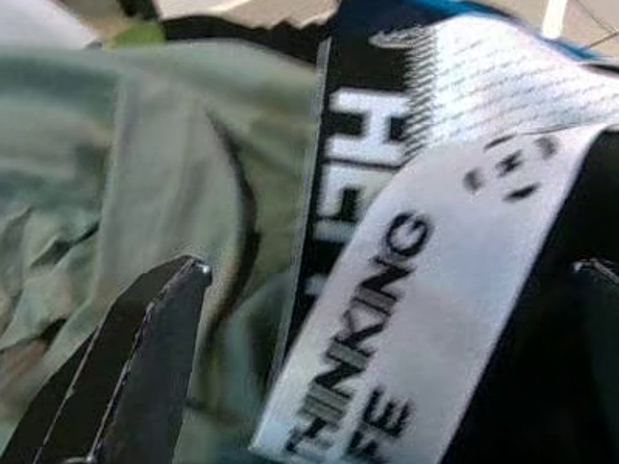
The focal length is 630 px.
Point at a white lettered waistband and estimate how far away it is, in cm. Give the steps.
Location: (442, 267)
Edges: (346, 248), (505, 325)
Apparent size = √((505 − 346)² + (325 − 248)²) = 177 px
Physical size ≈ 3.4 cm
Depth = focal length × physical size ÷ apparent size = 630 × 3.4 ÷ 177 = 12.1 cm
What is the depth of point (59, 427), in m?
0.069
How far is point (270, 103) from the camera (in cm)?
20.0
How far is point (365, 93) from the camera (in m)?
0.163
